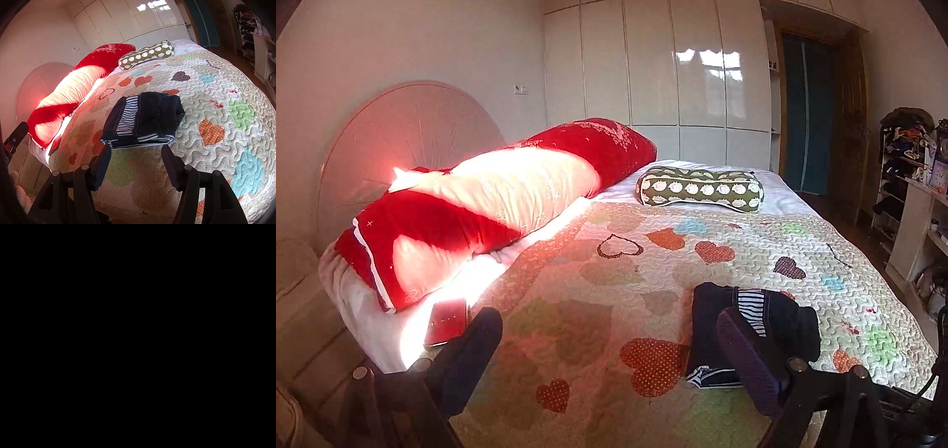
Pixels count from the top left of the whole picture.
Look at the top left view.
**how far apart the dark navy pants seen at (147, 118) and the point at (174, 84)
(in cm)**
Best guess: 21.1 cm.

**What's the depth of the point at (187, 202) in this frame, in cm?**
It's 4.1 cm away.

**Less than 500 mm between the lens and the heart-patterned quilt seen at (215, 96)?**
Yes.

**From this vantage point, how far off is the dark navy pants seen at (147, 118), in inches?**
I'd say 8.2 in.

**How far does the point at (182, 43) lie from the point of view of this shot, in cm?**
That's 80.7 cm.

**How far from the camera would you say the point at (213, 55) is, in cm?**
That's 36.4 cm.

